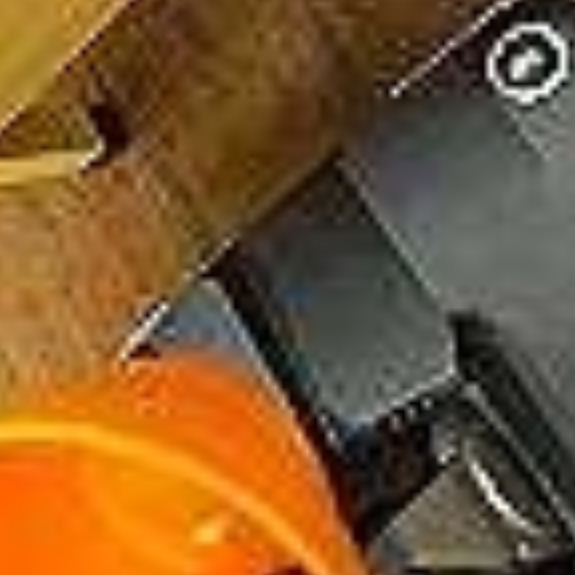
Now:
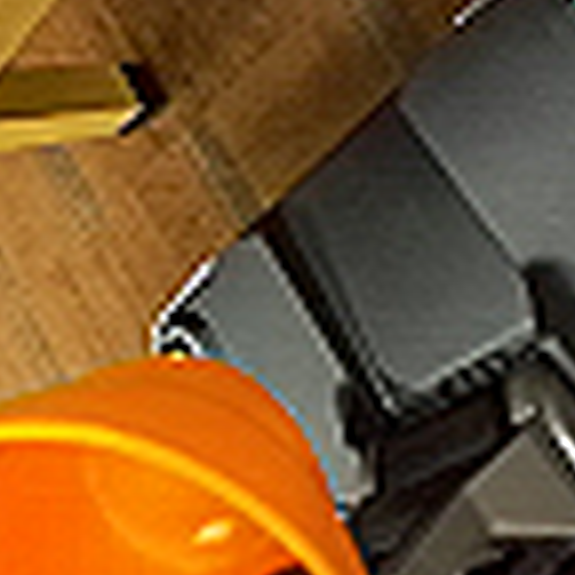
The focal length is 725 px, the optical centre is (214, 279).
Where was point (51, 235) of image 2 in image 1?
[18, 265]
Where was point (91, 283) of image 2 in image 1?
[53, 310]
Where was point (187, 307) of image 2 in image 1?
[147, 345]
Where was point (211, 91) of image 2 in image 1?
[172, 133]
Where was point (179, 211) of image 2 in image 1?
[140, 244]
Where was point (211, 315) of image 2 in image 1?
[169, 352]
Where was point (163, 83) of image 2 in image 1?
[126, 122]
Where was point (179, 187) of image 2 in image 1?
[141, 221]
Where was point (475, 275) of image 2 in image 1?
[409, 323]
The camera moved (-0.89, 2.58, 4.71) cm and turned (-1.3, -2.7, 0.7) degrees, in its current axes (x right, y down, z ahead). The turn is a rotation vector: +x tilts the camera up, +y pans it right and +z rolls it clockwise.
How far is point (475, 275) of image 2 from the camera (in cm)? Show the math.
In image 1: (409, 323)
Lens distortion: small
Corrected for the turn = (409, 323) rotated by (1.3, 2.7, -0.7) degrees = (446, 304)
Parallax in x = 446 - 475 = -29 px
Pixels from centre = 446 - 214 = 232 px
Depth = (focal length * move right - pixels from centre * move ahead) / parallax = (725 * (-0.89) - 232 * 4.71) / (-29) = (-645.25 - 1092.72) / (-29) = -1737.97 / (-29) = 59.9 cm
